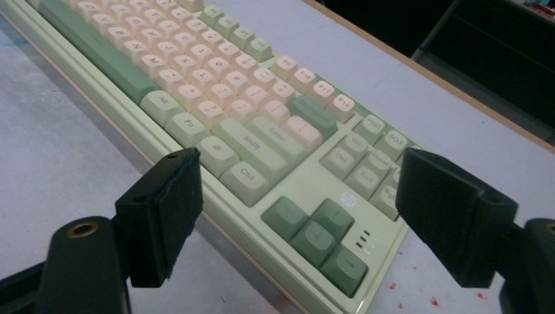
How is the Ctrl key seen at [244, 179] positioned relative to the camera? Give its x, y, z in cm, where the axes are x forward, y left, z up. [15.0, 1.7, -1.2]
